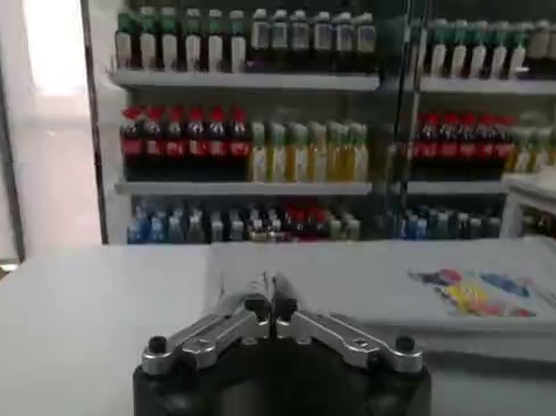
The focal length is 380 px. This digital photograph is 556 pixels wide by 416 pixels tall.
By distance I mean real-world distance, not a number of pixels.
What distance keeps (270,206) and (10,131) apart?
129.8cm

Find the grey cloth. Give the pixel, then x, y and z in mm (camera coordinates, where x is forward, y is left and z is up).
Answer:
(393, 299), at (426, -127, -102)

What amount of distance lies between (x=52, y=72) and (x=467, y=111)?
1.865m

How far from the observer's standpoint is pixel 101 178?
1117mm

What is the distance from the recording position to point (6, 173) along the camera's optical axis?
1695mm

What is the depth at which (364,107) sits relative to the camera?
1.450 metres

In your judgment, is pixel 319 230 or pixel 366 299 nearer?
pixel 366 299

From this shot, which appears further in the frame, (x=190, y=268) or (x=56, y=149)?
(x=56, y=149)

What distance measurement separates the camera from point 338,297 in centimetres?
42.0

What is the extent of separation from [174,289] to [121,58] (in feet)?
3.322

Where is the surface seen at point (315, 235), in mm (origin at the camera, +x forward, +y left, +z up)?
(1386, -133, -102)

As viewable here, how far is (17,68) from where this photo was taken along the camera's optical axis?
160.9 centimetres

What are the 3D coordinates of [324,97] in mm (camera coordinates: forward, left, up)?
(1615, -193, 468)

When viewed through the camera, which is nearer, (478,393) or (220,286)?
(478,393)

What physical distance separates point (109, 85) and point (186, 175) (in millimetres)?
378

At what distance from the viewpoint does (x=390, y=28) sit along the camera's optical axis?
4.065 feet

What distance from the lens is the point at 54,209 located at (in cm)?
179.7

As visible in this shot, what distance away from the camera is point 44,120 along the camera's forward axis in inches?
66.23
